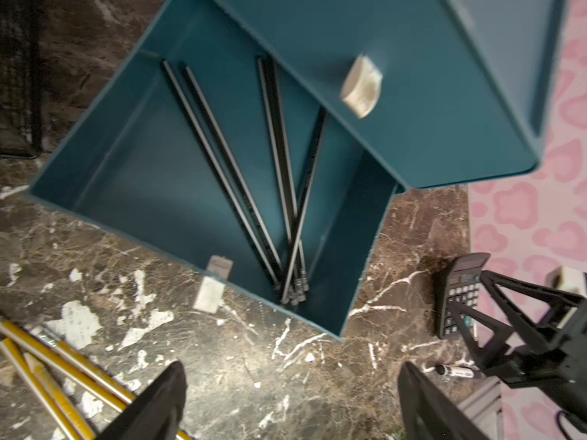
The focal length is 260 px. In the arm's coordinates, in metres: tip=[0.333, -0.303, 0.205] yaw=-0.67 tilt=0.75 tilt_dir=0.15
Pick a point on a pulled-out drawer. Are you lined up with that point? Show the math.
Pulled-out drawer: pixel (111, 167)
Spot straight below the gripper: (187, 293)
Error right in the image ≈ -0.062 m
Error up in the image ≈ 0.095 m
Image right, in the arm's axes = (cos(yaw), sin(yaw)) = (cos(-0.67), sin(-0.67)) = (0.784, -0.621)
Image up, in the arm's axes = (-sin(yaw), cos(yaw)) = (0.621, 0.784)
Move = error right × image right + error up × image up = -0.062 × (0.784, -0.621) + 0.095 × (0.621, 0.784) = (0.010, 0.113) m
Goal = tip + move = (0.333, -0.303) + (0.010, 0.113) = (0.343, -0.190) m
Length of the move = √(0.010² + 0.113²) = 0.113 m
Lined up (within 0.02 m)? 0.113 ≥ 0.02, so no
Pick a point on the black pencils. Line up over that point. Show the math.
Black pencils: pixel (282, 178)
Spot straight below the gripper: (187, 293)
Error right in the image ≈ 0.059 m
Error up in the image ≈ 0.099 m
Image right, in the arm's axes = (cos(yaw), sin(yaw)) = (cos(-0.67), sin(-0.67)) = (0.784, -0.621)
Image up, in the arm's axes = (-sin(yaw), cos(yaw)) = (0.621, 0.784)
Move = error right × image right + error up × image up = 0.059 × (0.784, -0.621) + 0.099 × (0.621, 0.784) = (0.108, 0.041) m
Goal = tip + move = (0.333, -0.303) + (0.108, 0.041) = (0.441, -0.262) m
Length of the move = √(0.108² + 0.041²) = 0.116 m
Lined up before moving (within 0.02 m)? 0.116 ≥ 0.02, so no
